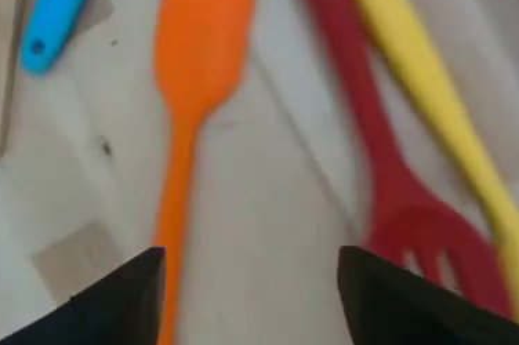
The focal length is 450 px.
### Suppose the wooden handle located at <0, 32> stays put and the orange utensil handle located at <175, 191> gets nudged away from it. Seen from the camera, does the orange utensil handle located at <175, 191> slide left or right?
Right

### In a left-right flipped copy of this picture, which side would the orange utensil handle located at <175, 191> be on relative to the wooden handle located at <0, 32>, left or right?
Left

